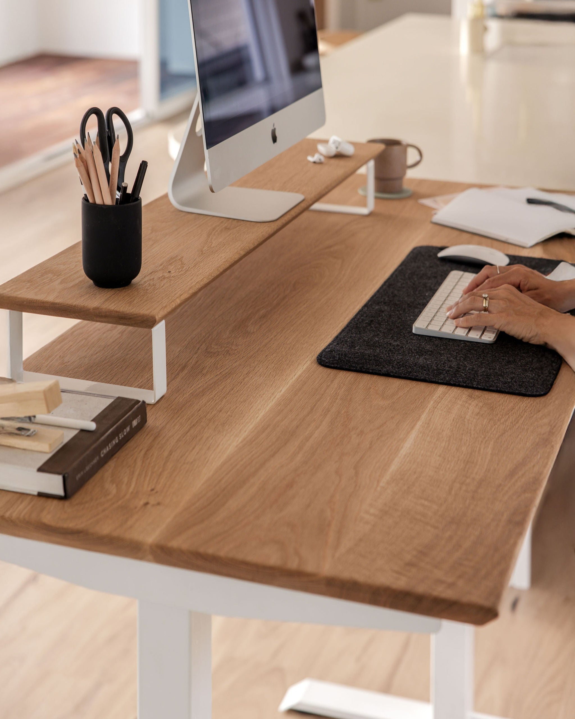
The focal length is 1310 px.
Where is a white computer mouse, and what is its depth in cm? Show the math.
Pixel: (474, 254)
Endpoints: (439, 252), (508, 258)
Size in pixels = sqrt((508 - 439)**2 + (258 - 252)**2) = 69 px
Actual size ~ 11.0 cm
Depth = focal length * actual size / size in pixels = 1310 * 11.0 / 69 = 208.8 cm
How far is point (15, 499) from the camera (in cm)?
148.4
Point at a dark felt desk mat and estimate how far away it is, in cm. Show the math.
Pixel: (436, 354)
Endpoints: (352, 320), (559, 363)
Size in pixels = sqrt((559 - 352)**2 + (363 - 320)**2) = 211 px
Actual size ~ 28.8 cm
Depth = focal length * actual size / size in pixels = 1310 * 28.8 / 211 = 178.8 cm
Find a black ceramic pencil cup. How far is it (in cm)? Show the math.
Pixel: (111, 242)
Endpoints: (111, 205), (111, 287)
Size in pixels = 287 - 205 = 82 px
Actual size ~ 10.4 cm
Depth = focal length * actual size / size in pixels = 1310 * 10.4 / 82 = 166.1 cm
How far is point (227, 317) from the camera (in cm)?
192.9
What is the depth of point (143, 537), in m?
1.43
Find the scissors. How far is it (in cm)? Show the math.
Pixel: (108, 137)
Endpoints: (98, 107), (121, 186)
Size in pixels = sqrt((121 - 98)**2 + (186 - 107)**2) = 82 px
Actual size ~ 10.4 cm
Depth = focal length * actual size / size in pixels = 1310 * 10.4 / 82 = 166.1 cm
